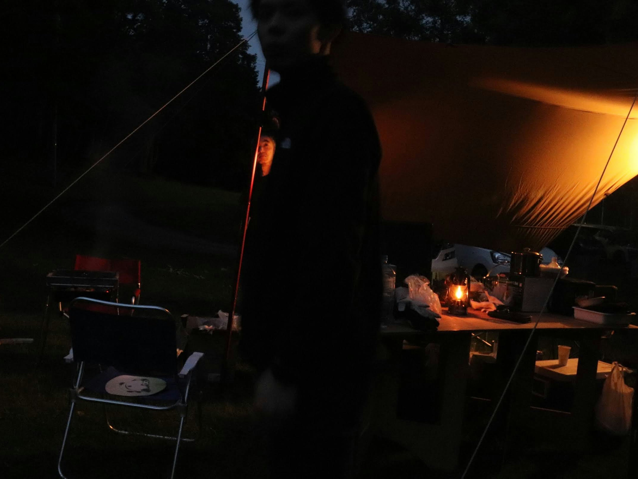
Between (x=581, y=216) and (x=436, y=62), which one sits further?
(x=581, y=216)

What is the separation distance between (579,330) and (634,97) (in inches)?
58.8

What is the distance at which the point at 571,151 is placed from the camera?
18.1ft

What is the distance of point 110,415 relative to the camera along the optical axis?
4097 millimetres

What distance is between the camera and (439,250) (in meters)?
13.0

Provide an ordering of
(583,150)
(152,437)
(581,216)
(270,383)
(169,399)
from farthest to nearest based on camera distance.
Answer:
(581,216) > (583,150) > (152,437) > (169,399) > (270,383)

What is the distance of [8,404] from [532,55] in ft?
13.5

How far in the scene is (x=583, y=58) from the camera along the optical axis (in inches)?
165

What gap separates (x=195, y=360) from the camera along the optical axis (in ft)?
10.8

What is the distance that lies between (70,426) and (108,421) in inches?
24.6

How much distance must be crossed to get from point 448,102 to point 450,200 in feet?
3.73

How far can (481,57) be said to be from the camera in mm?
4421

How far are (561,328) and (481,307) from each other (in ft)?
1.56

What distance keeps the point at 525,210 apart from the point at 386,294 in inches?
115

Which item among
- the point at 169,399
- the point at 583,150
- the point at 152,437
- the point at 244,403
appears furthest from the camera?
the point at 583,150

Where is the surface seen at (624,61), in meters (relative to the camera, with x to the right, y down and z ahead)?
(1.93, -1.12, 4.07)

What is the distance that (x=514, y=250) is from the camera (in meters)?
6.39

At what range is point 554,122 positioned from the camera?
5.21 metres

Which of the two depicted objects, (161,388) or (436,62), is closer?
(161,388)

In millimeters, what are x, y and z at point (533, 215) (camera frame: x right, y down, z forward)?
(2007, -227, 6036)

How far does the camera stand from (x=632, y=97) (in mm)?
4404

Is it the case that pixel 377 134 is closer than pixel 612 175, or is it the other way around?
pixel 377 134

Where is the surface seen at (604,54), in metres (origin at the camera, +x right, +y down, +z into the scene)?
(1.82, -1.18, 4.12)
